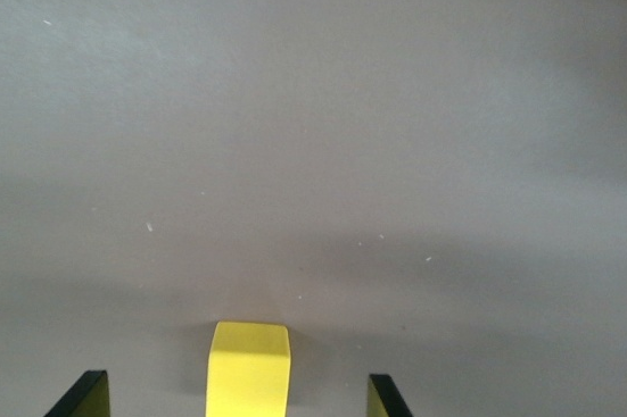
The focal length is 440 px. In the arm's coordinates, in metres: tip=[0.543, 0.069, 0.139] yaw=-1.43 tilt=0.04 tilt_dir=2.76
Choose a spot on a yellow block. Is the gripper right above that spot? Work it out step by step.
Yellow block: pixel (249, 361)
Where the gripper would land: (258, 279)
Offset right in the image ≈ -0.004 m
Offset up in the image ≈ -0.036 m
Image right, in the arm's axes = (cos(yaw), sin(yaw)) = (cos(-1.43), sin(-1.43)) = (0.140, -0.990)
Image up, in the arm's axes = (-sin(yaw), cos(yaw)) = (0.990, 0.140)
Move = offset right × image right + offset up × image up = -0.004 × (0.140, -0.990) + (-0.036) × (0.990, 0.140) = (-0.036, -0.001) m
New position = tip + move = (0.543, 0.069) + (-0.036, -0.001) = (0.507, 0.068) m
Distance to move = √((-0.036)² + (-0.001)²) = 0.036 m
Lined up (within 0.02 m)? 0.036 ≥ 0.02, so no
